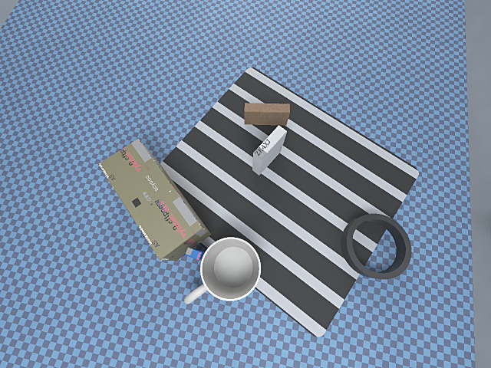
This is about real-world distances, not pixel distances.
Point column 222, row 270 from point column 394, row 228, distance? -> About 10.3 inches
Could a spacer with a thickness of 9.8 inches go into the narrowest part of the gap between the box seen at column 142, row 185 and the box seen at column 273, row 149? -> No
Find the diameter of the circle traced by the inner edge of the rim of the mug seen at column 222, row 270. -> About 2.7 inches
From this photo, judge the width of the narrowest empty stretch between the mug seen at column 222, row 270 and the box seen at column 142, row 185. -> About 0.9 inches
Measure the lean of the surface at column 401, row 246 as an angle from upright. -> About 1 degree
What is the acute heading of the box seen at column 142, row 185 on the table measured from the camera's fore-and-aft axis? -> About 37 degrees
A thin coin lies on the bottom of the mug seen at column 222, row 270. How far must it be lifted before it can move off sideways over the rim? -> About 2.8 inches
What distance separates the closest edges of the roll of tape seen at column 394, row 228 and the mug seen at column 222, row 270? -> About 5.2 inches
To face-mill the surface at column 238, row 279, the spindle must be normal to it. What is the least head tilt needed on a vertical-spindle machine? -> About 0 degrees
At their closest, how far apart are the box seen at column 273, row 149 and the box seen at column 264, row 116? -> About 1.6 inches
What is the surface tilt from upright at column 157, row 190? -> About 90 degrees
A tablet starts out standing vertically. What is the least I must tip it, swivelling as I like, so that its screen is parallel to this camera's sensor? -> About 73 degrees
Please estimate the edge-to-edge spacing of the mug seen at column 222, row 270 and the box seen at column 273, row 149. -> About 4.4 inches
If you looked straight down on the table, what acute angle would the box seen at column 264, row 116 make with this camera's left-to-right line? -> About 2 degrees
